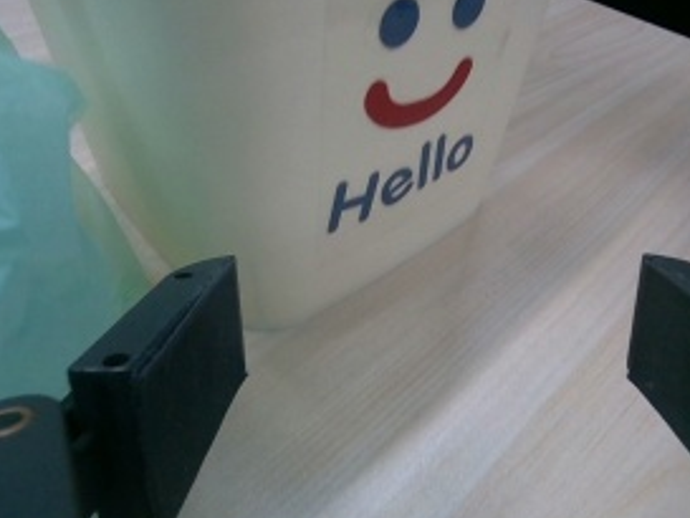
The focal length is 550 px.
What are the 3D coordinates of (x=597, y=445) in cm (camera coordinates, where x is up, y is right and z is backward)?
(-6.2, 8.4, -17.5)

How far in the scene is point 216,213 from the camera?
163 mm

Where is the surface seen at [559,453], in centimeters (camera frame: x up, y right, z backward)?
(-6.3, 7.0, -17.3)

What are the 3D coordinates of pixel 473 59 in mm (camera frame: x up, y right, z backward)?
(63, 41, -170)

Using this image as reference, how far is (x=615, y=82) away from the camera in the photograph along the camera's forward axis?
350 mm

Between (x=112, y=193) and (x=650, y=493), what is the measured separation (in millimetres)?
231

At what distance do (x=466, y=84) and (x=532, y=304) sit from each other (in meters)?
0.092

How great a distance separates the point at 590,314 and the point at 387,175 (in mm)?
104

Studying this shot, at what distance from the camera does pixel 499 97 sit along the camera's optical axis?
0.196m

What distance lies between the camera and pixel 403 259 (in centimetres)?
22.4

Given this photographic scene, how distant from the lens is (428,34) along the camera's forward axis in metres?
0.148

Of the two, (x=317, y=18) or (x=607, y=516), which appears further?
(x=607, y=516)

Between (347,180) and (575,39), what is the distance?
319 millimetres

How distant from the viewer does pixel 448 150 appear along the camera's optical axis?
195 mm

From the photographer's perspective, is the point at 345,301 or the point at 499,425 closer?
the point at 499,425

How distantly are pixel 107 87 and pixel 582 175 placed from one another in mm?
223

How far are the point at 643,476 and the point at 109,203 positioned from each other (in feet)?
0.751

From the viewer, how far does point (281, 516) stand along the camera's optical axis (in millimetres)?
159

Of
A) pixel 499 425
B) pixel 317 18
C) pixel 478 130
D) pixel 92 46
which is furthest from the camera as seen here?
pixel 478 130

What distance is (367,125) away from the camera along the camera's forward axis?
15.6 cm

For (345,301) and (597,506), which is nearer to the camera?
(597,506)

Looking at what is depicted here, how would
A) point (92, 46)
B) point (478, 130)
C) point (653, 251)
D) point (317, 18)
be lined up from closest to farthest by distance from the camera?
point (317, 18), point (92, 46), point (478, 130), point (653, 251)

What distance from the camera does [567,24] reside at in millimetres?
414
